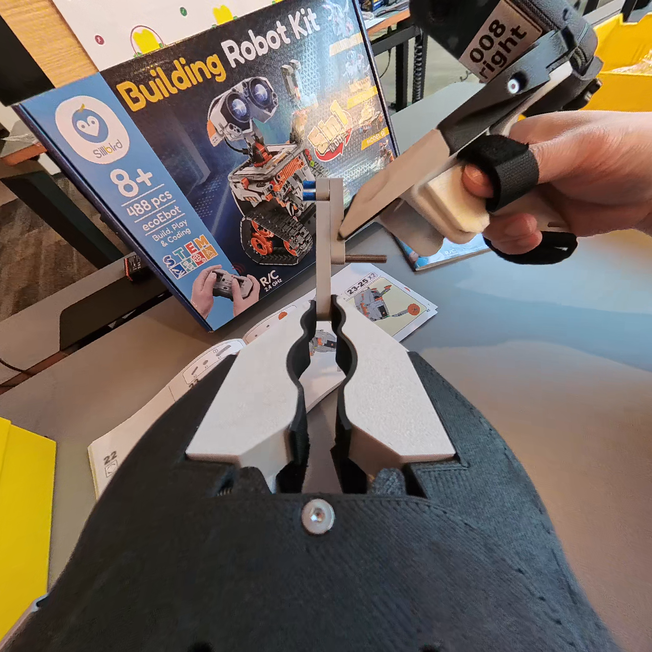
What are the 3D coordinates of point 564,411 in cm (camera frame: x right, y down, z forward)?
(18.5, 6.6, 21.3)

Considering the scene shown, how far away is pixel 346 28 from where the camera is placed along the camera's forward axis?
28.0 cm

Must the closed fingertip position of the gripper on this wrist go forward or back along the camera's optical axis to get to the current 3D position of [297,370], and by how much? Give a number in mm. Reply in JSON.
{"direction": "back", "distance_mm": 49}

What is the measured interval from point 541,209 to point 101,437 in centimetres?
42.6

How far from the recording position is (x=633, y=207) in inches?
6.15

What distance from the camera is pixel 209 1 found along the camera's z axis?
0.28m

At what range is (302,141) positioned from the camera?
291 mm

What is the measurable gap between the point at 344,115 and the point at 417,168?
9.11 inches

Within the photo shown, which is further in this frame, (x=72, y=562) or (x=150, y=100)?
(x=150, y=100)

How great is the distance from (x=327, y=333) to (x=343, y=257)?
0.512 ft

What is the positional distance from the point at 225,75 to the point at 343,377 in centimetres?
29.3

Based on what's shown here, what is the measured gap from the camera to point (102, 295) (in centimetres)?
43.3

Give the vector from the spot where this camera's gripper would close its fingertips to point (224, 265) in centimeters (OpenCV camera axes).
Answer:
(-10.8, -5.1, 13.9)

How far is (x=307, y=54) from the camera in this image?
271 millimetres

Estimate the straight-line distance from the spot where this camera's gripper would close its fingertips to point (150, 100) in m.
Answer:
0.24

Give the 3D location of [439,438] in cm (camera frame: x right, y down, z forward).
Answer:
(2.8, 2.8, 6.8)

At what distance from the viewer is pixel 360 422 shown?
72mm

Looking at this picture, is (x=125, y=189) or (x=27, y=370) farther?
(x=27, y=370)

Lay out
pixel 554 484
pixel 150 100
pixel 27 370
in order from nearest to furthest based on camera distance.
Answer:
1. pixel 554 484
2. pixel 150 100
3. pixel 27 370

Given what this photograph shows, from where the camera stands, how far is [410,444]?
6.6cm

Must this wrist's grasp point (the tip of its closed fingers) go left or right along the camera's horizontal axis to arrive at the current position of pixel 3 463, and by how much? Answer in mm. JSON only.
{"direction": "left", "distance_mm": 270}

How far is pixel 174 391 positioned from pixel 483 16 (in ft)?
1.23

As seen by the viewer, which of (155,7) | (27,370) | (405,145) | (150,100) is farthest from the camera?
(405,145)

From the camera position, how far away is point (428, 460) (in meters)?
0.06

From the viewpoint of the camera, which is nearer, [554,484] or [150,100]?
[554,484]

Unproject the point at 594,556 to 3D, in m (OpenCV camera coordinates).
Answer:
(0.162, 0.139, 0.165)

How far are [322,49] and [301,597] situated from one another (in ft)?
1.30
